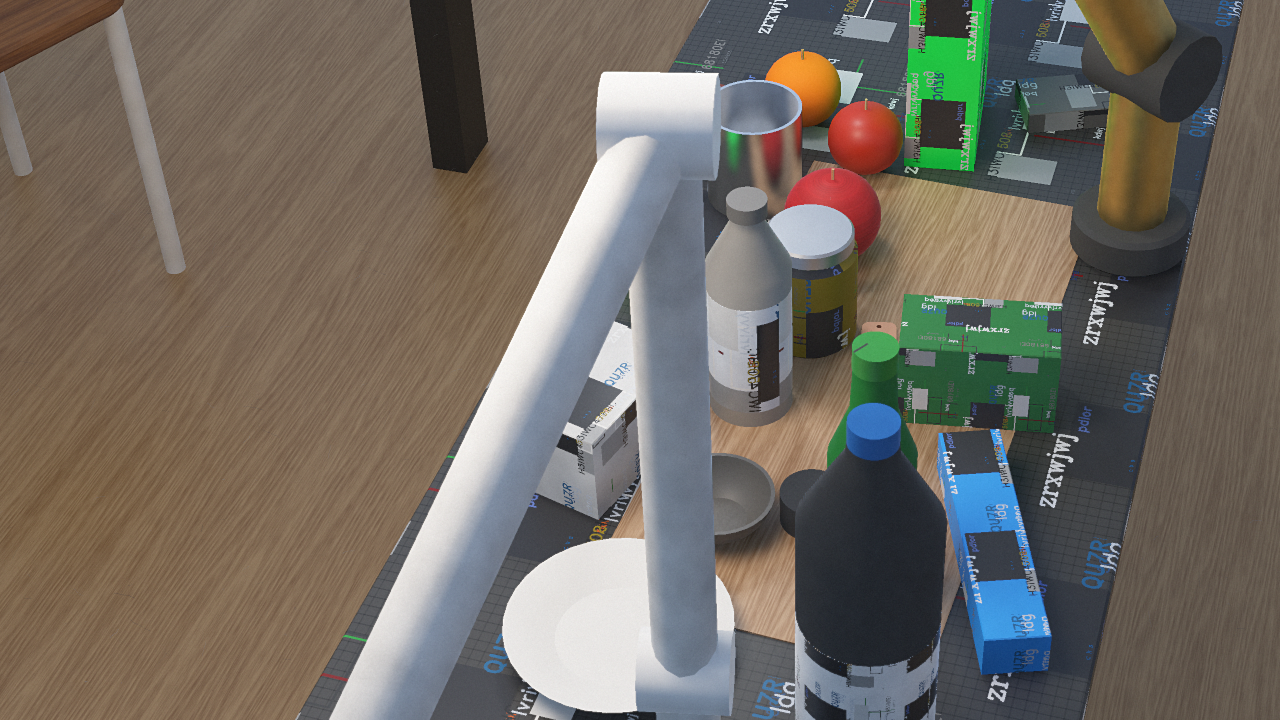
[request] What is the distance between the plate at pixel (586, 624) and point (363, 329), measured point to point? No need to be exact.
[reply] 5 feet
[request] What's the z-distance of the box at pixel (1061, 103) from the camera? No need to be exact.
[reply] 6 feet
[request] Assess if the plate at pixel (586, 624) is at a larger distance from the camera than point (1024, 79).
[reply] No
